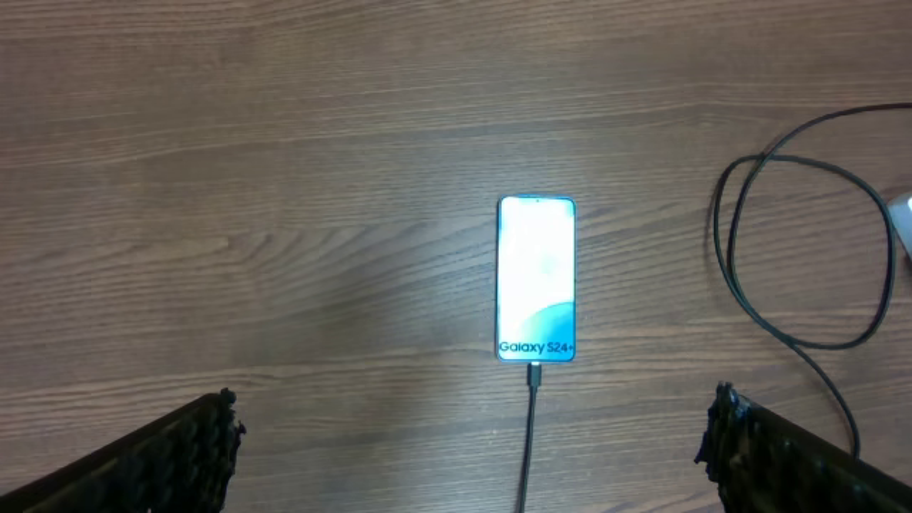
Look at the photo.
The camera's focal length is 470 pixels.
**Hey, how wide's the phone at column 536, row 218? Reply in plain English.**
0.074 m or so.

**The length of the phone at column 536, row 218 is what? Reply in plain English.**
0.158 m.

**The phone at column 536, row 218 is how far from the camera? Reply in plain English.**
It's roughly 0.449 m from the lens.

